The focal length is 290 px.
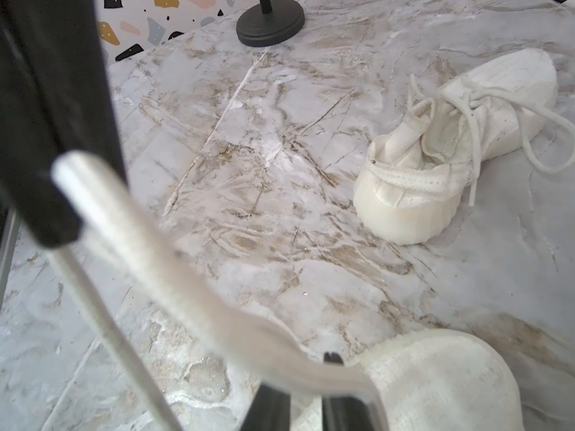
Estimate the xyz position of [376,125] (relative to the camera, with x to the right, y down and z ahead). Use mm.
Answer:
(96, -91, 303)

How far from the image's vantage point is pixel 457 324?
192 millimetres

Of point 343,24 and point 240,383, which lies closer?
point 240,383

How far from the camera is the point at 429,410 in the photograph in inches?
5.90

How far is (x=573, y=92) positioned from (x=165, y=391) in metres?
0.44

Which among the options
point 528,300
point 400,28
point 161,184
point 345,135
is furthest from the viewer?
point 400,28

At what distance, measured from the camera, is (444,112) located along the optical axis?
201mm

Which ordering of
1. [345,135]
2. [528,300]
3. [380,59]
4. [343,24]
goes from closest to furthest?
1. [528,300]
2. [345,135]
3. [380,59]
4. [343,24]

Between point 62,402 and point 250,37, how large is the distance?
17.70 inches

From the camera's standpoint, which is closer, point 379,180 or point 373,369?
point 373,369

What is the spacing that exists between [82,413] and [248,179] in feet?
0.70

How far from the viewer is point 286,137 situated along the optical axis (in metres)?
0.33

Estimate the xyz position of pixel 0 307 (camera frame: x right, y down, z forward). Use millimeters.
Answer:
(-269, 80, 296)

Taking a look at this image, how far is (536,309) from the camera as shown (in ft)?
0.61

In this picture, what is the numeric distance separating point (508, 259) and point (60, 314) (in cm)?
37.2

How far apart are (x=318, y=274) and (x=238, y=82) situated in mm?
291

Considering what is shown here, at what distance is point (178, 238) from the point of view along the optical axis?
0.29 meters

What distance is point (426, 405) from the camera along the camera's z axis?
15.1cm

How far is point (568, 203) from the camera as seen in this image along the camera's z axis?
21.3 cm

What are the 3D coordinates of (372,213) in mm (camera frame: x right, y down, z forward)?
(65, -2, 216)

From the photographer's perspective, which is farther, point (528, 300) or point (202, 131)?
point (202, 131)

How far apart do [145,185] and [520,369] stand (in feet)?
1.20

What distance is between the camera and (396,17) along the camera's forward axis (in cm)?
40.0
